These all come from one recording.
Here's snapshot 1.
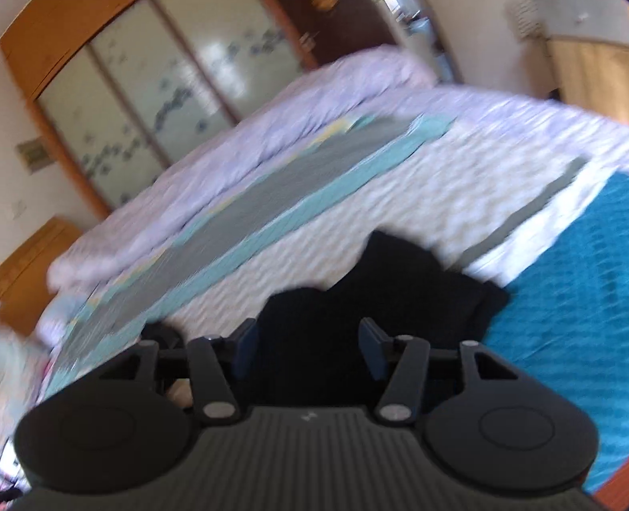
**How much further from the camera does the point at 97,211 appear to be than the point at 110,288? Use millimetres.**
1114 millimetres

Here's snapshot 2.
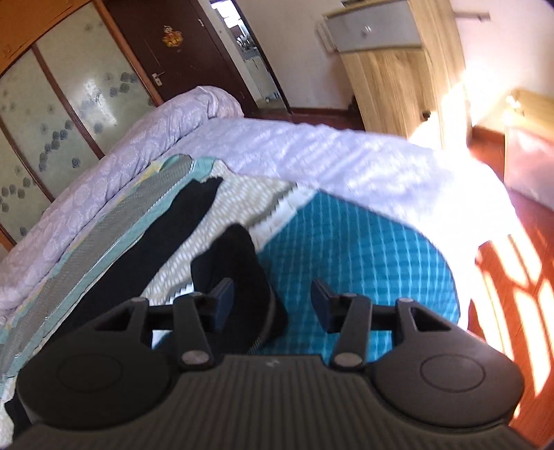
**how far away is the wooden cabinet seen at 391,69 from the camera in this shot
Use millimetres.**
683 millimetres

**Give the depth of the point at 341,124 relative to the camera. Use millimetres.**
1501 millimetres

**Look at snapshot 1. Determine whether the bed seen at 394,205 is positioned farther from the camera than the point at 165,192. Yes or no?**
no

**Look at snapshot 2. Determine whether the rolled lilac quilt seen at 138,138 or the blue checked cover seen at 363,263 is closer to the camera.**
the blue checked cover

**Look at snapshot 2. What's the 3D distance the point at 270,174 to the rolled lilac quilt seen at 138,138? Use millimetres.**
917 millimetres

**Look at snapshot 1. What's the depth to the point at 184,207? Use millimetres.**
1042 millimetres

